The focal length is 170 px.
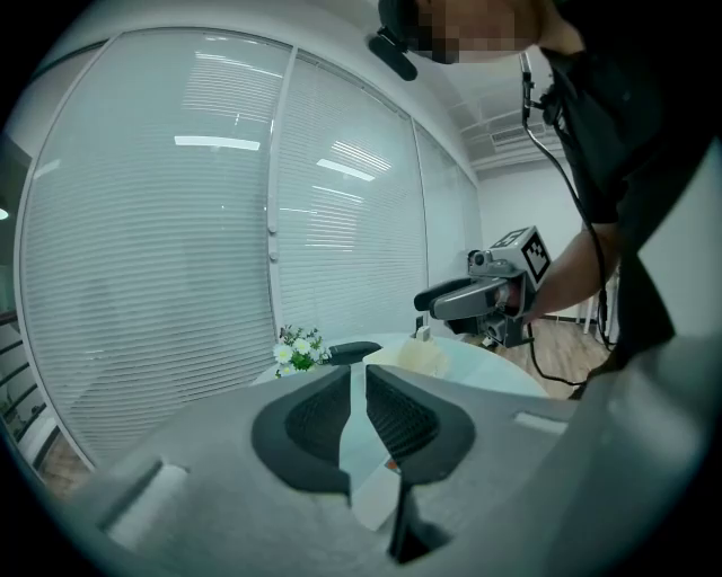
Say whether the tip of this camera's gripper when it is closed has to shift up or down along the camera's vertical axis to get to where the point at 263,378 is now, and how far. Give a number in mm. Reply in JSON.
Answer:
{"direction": "down", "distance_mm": 243}

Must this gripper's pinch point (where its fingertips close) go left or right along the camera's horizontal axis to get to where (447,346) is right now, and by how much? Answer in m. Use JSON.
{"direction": "right", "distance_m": 0.325}

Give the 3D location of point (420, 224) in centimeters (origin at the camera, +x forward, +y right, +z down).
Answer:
(117.5, 43.5, -45.3)

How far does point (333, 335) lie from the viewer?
764 millimetres

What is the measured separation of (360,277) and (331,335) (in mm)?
314

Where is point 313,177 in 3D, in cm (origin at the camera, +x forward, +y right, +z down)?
(64.6, -20.8, -47.1)

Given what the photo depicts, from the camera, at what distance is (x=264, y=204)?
52.9cm

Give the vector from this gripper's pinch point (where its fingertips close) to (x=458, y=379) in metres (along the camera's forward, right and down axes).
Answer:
(0.289, 0.262, 0.207)

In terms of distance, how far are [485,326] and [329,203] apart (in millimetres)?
733

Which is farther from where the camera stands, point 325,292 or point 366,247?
point 366,247

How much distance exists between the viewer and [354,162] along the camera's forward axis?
77.8cm

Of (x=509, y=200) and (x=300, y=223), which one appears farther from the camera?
(x=509, y=200)

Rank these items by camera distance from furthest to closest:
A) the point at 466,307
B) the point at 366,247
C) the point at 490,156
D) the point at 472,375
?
the point at 490,156, the point at 366,247, the point at 472,375, the point at 466,307

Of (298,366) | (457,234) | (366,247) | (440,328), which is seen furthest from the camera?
(457,234)

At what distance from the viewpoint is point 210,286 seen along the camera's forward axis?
436 millimetres

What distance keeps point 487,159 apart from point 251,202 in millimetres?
3494

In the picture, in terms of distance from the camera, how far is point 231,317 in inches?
19.06

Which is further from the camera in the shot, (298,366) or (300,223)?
(300,223)

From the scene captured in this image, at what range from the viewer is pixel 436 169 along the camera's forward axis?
1.361m

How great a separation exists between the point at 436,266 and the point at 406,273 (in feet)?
1.425

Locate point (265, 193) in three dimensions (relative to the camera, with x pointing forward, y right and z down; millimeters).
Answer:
(522, -346, -337)

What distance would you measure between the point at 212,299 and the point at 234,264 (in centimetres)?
13.4

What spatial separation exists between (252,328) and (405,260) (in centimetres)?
92.3

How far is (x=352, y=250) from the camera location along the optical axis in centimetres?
80.7

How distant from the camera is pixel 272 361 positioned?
1.885 feet

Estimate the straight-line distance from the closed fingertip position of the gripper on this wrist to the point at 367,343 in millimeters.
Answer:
499

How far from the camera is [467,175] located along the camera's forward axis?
2061 mm
